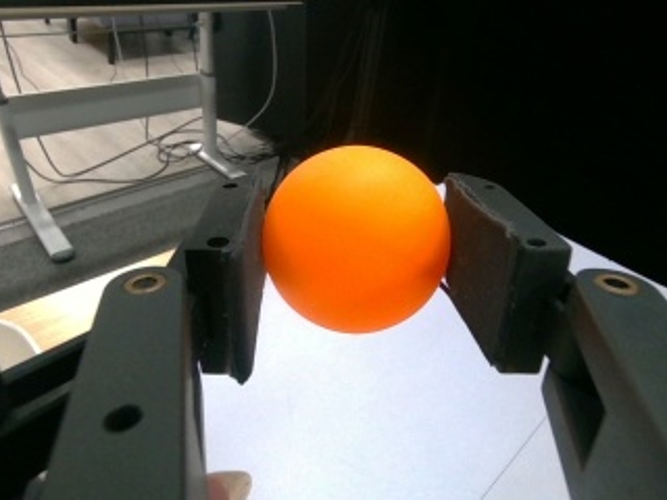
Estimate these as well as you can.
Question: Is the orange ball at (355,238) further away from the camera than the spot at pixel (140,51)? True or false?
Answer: False.

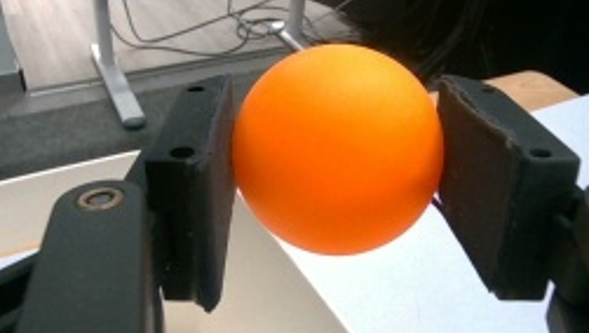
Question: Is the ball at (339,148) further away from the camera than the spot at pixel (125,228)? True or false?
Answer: True.

